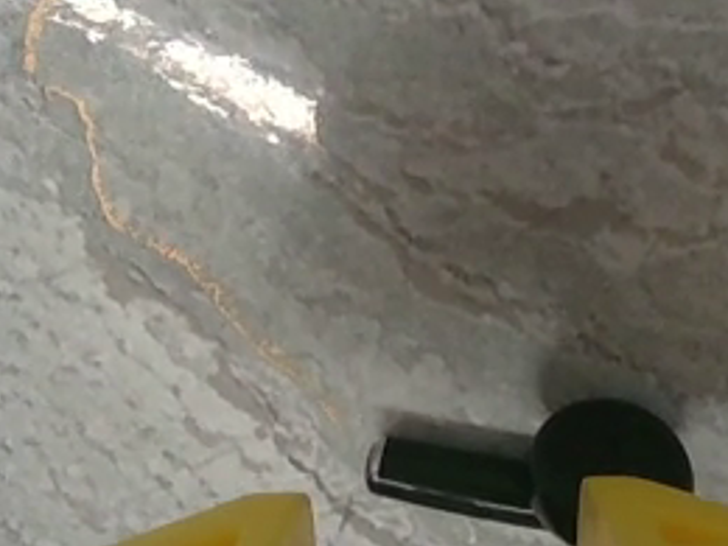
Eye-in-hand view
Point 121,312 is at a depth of 11.9cm.
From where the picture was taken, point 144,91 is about 10.6cm away.
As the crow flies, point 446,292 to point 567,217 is 1.5cm.
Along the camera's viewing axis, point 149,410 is 12.4cm out.
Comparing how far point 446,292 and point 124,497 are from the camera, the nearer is point 446,292.
